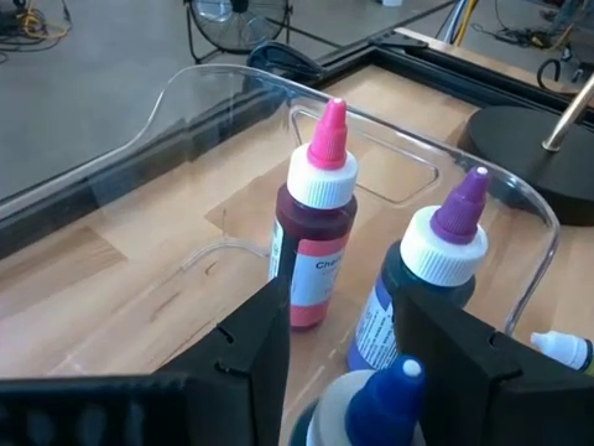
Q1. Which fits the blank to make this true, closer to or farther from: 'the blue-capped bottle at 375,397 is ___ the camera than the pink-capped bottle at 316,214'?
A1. closer to

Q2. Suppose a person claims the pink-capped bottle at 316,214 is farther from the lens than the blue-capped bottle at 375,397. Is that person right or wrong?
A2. right

